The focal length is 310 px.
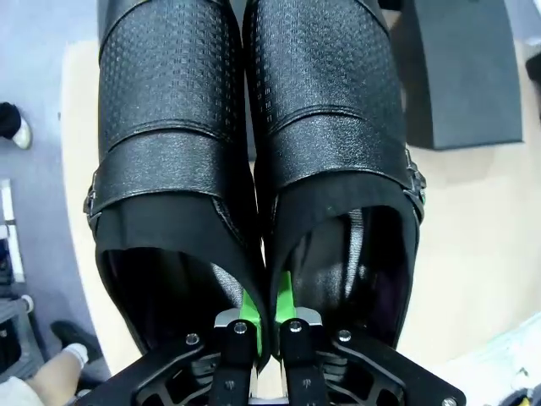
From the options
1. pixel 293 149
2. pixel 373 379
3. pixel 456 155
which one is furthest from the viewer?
pixel 456 155

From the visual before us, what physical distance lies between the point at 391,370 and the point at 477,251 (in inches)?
18.18

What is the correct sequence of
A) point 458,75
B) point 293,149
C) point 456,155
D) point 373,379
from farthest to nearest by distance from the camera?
point 456,155 → point 458,75 → point 293,149 → point 373,379

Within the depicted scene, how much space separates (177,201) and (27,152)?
157.0cm

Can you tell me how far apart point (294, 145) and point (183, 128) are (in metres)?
0.041

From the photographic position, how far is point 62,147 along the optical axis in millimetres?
350

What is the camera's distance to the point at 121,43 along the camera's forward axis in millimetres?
109

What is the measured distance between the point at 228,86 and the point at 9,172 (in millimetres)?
1628

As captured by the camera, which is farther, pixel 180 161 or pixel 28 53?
pixel 28 53

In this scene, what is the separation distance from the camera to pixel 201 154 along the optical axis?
0.105 metres

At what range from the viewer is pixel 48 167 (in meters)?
1.156

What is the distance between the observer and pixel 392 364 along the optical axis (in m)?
0.084

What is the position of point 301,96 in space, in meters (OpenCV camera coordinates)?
(0.012, -0.043, 0.114)

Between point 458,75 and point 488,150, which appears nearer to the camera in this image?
point 458,75

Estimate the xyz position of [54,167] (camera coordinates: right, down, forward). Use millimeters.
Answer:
(-993, -183, 1160)

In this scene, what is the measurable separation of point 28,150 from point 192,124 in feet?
5.114

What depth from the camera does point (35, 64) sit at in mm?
1105

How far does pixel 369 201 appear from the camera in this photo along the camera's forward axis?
100mm

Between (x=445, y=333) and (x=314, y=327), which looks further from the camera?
(x=445, y=333)

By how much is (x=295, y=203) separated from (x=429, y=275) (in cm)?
40.0

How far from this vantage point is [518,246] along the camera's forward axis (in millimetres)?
441

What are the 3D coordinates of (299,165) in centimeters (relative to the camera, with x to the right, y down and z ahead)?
(1.0, -1.5, 10.7)

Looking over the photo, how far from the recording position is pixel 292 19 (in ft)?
0.381
